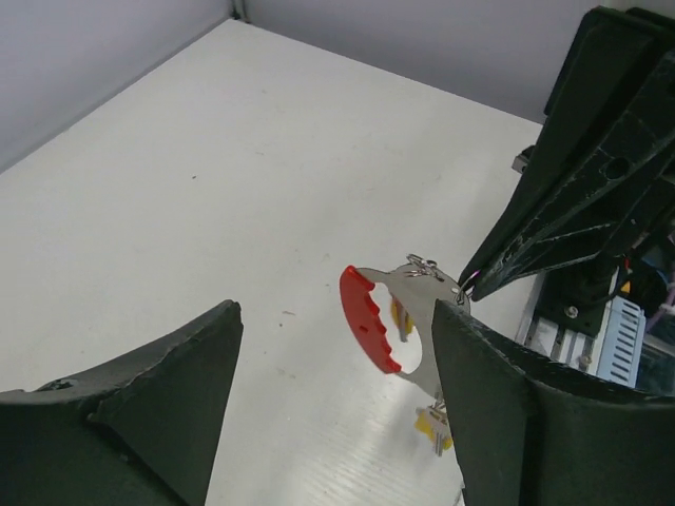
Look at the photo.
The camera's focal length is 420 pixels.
Question: Please tell me whether point (90, 303) or point (657, 49) is farther from the camera.
a: point (90, 303)
b: point (657, 49)
Answer: a

Question: Is the camera more than 0.27 m away from point (385, 444)?
a: Yes
b: No
Answer: a

Question: Depth of point (339, 348) from the viewer?
a: 0.446 m
b: 0.675 m
c: 0.295 m
d: 0.195 m
Answer: a

